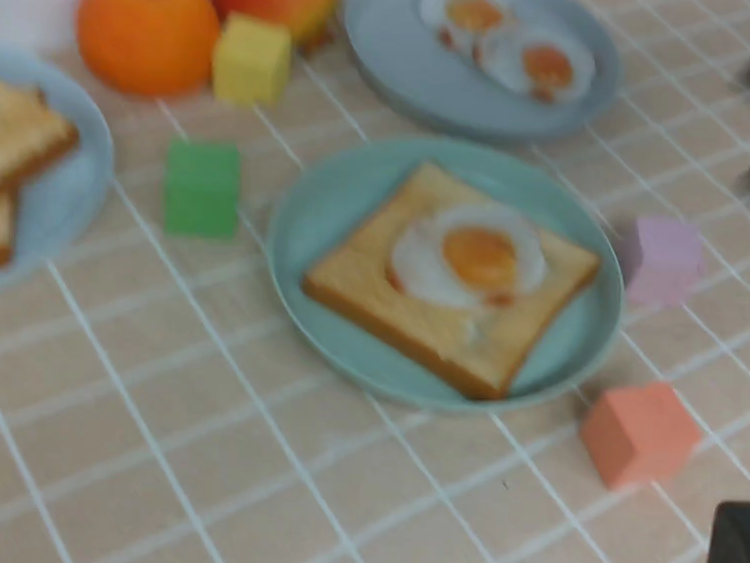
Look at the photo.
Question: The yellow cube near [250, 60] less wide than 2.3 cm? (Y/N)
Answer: N

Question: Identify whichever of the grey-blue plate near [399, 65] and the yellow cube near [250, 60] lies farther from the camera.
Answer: grey-blue plate

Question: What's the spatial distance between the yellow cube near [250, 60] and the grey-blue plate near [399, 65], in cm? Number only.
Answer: 11.3

